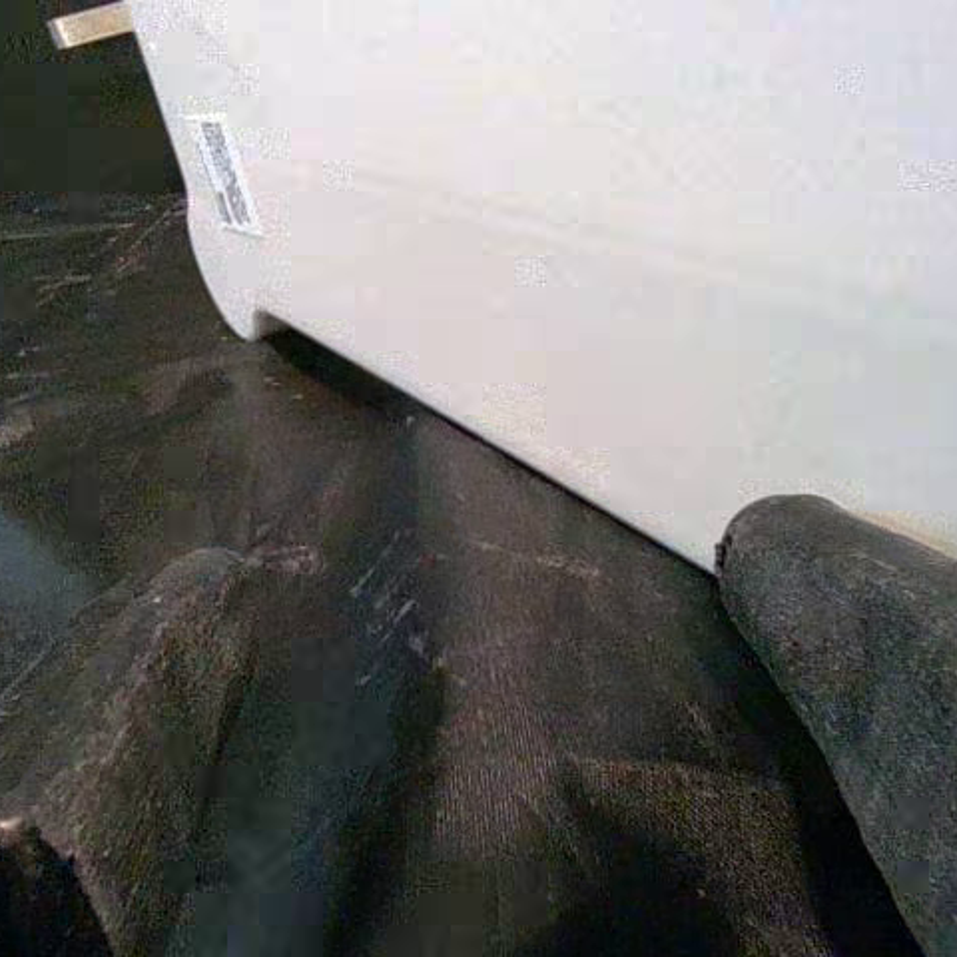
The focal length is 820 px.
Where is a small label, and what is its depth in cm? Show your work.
Pixel: (226, 174)
Endpoints: (206, 116), (245, 231)
Size in the image = √((245 - 206)² + (231 - 116)²) = 121 px
Real size ≈ 3.2 cm
Depth = focal length · real size / size in the image = 820 · 3.2 / 121 = 21.7 cm
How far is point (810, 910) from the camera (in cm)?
9.4
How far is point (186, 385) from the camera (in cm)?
26.7
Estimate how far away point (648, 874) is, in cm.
10.2
